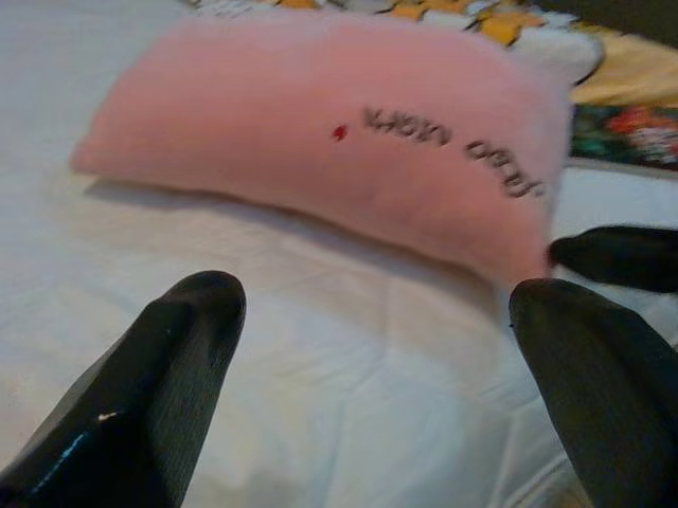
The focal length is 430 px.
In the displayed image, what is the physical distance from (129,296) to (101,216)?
9.6cm

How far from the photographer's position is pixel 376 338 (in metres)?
0.291

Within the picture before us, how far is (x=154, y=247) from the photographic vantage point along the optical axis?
0.326 metres

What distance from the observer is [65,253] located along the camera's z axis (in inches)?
12.25

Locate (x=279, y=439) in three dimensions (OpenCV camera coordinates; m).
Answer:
(-0.035, 0.101, 0.238)

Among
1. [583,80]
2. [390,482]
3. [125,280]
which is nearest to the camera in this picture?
[390,482]

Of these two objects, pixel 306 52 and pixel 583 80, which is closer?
pixel 306 52

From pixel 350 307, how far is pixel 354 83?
15.5 centimetres

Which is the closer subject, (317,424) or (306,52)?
(317,424)

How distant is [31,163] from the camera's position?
15.30 inches

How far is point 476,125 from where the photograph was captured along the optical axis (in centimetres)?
28.0

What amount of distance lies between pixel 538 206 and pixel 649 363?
0.750 ft

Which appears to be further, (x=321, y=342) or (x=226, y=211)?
(x=226, y=211)

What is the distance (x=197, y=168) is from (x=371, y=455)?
230 millimetres

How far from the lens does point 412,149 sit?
28.1cm

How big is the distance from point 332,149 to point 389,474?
0.204m

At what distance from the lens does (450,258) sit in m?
0.300

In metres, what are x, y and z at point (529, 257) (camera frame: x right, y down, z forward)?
(0.118, 0.000, 0.271)

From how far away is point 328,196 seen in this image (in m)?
0.314

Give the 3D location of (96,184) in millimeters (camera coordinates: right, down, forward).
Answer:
(-215, -64, 375)

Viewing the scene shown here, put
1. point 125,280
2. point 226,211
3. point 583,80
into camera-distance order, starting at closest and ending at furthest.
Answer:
1. point 125,280
2. point 226,211
3. point 583,80

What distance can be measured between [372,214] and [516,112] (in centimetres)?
11.8

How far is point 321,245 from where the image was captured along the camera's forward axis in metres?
0.348
